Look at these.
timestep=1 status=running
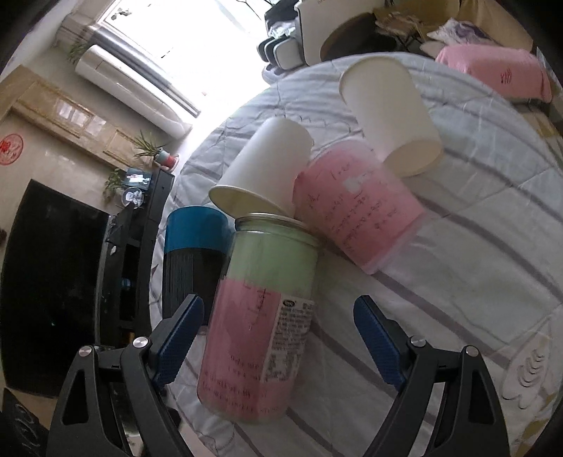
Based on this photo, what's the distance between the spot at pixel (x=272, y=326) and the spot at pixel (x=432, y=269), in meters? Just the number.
0.111
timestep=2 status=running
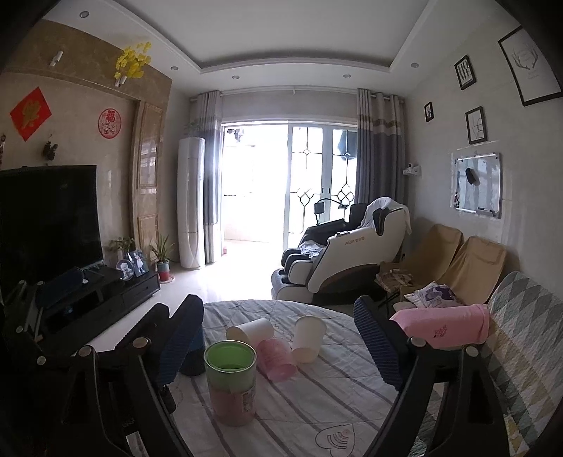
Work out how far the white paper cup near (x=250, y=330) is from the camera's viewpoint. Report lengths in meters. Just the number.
0.399
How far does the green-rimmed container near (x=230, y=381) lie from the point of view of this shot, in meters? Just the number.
0.214
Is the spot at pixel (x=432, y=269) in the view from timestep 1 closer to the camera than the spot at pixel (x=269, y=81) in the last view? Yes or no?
yes
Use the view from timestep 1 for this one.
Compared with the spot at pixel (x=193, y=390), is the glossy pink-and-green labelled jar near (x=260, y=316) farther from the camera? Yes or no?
no
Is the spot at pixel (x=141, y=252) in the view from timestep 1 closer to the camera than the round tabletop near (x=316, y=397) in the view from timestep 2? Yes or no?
no
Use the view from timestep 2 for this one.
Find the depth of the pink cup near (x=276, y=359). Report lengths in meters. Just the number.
0.334
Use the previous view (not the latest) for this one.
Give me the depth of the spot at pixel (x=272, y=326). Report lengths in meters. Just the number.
0.111
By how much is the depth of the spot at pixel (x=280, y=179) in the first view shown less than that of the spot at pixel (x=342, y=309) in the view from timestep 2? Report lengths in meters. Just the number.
1.750
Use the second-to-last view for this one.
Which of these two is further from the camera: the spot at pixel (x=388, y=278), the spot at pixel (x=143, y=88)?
spot at pixel (x=143, y=88)
